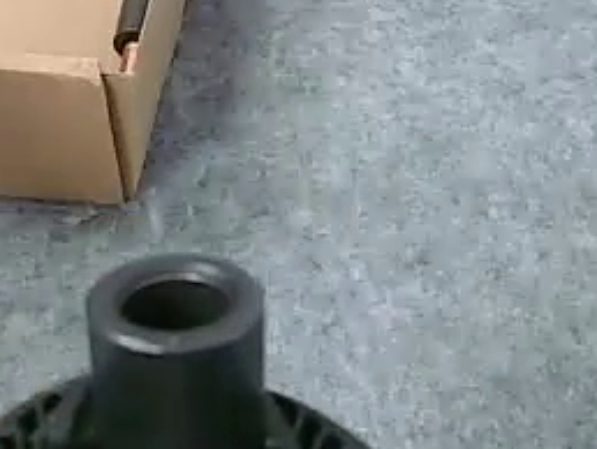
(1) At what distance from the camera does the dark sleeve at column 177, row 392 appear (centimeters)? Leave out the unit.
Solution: 11.2
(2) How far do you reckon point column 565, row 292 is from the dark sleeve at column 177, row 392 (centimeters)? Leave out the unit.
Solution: 24.6
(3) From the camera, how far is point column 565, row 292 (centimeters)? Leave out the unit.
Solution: 33.8
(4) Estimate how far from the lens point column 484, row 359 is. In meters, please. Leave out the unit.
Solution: 0.326
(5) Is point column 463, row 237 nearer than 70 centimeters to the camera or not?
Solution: yes
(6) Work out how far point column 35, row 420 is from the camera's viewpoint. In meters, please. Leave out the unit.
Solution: 0.118
